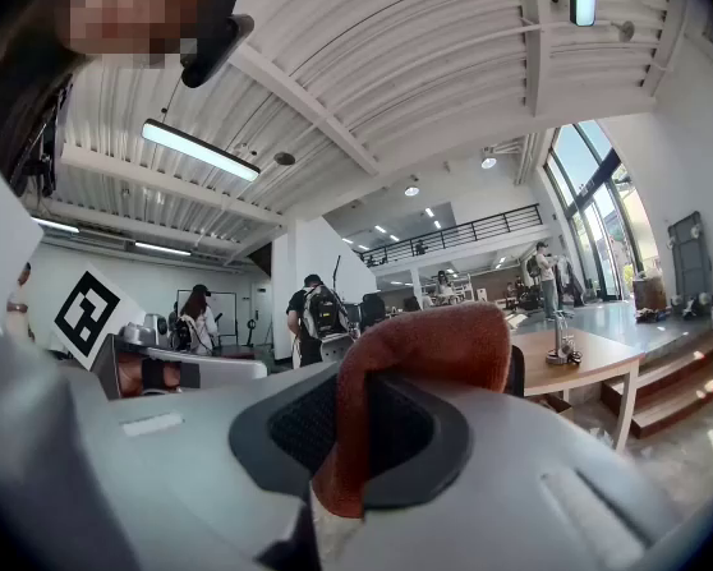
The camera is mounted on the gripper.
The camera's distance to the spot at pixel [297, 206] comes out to 3.02 m.
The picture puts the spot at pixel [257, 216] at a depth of 2.86 m.
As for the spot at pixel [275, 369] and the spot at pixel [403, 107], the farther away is the spot at pixel [275, 369].
